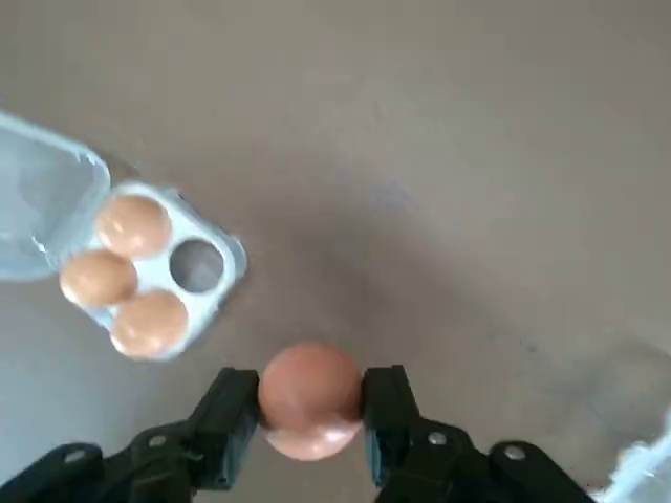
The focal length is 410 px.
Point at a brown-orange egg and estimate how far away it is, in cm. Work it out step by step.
Pixel: (309, 398)
Edges: (310, 342), (310, 460)
Apparent size = 460 − 342 = 118 px
Physical size ≈ 3.7 cm
Distance = focal length × physical size / apparent size = 410 × 3.7 / 118 = 12.9 cm
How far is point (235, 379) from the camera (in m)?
0.125
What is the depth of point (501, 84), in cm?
26.9
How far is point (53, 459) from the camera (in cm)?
8.5
